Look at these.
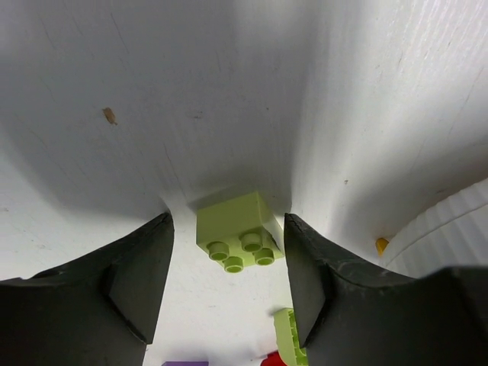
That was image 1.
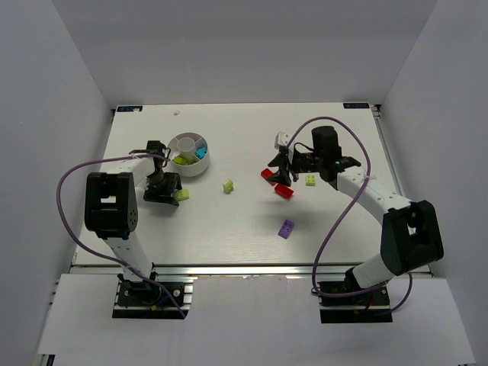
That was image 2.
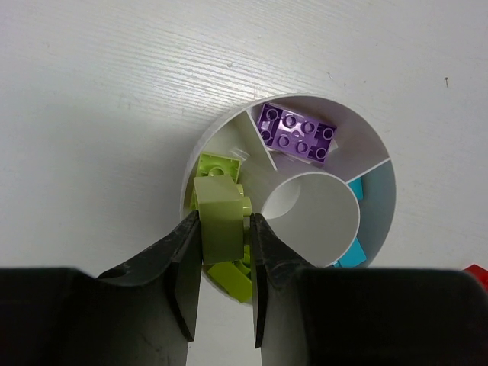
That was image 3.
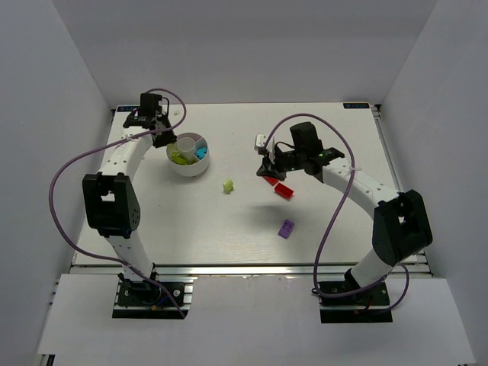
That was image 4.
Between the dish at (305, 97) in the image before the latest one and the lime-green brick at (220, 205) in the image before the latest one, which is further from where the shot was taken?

The dish

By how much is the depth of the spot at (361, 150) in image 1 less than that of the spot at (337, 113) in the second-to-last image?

3.2 inches

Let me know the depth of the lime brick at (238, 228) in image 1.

5.0 inches

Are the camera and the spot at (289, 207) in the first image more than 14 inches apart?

Nope

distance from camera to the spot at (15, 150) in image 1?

4.3 inches

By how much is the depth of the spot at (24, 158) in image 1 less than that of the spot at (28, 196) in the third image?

5.6 inches

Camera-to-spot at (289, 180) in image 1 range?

5.2 inches

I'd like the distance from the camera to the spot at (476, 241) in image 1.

4.3 inches

